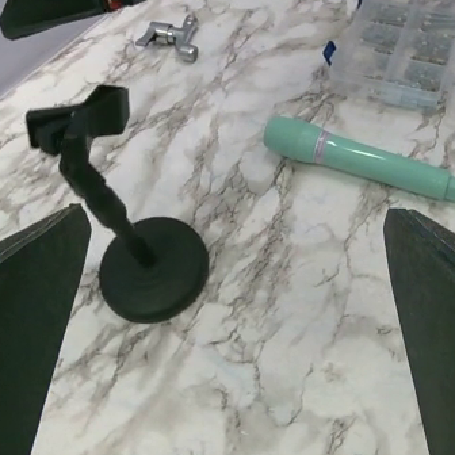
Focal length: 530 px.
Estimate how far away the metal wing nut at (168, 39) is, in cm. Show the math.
Physical span ≈ 7.8 cm
Endpoints: (135, 41), (192, 39)
Span in pixels = √((192 - 135)² + (41 - 39)²) = 57 px
Depth = focal length × physical span / span in pixels = 530 × 7.8 / 57 = 72.5 cm
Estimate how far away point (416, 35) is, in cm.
69.7
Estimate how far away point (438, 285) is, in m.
0.108
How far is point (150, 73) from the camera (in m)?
0.718
